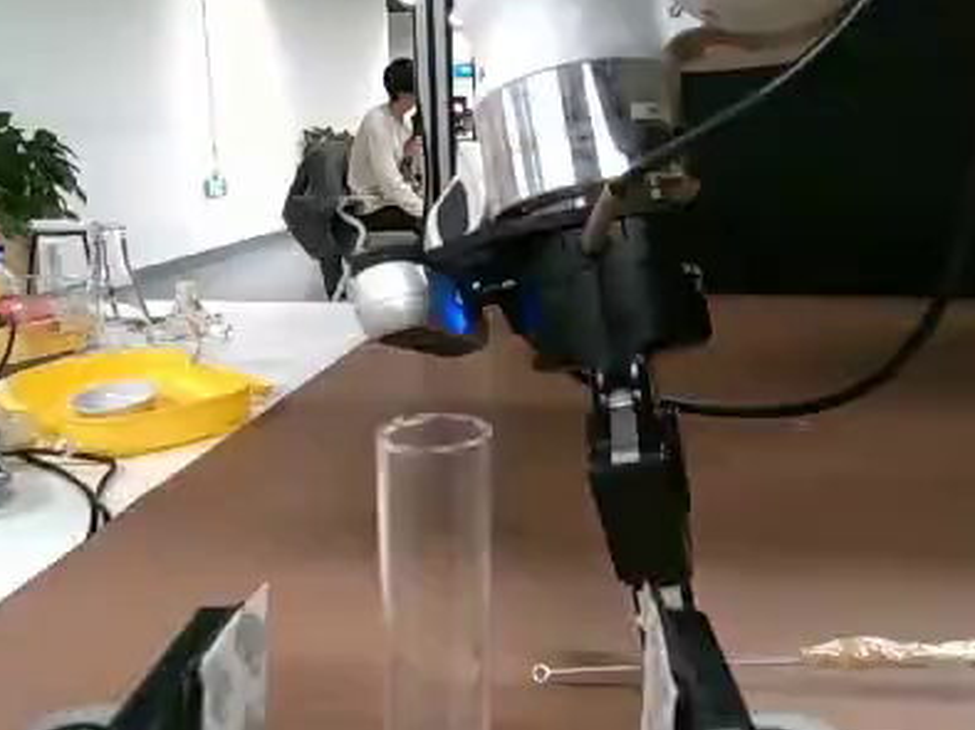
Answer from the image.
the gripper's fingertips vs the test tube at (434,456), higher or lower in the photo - lower
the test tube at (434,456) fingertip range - 3.0 cm
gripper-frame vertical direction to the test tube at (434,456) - up
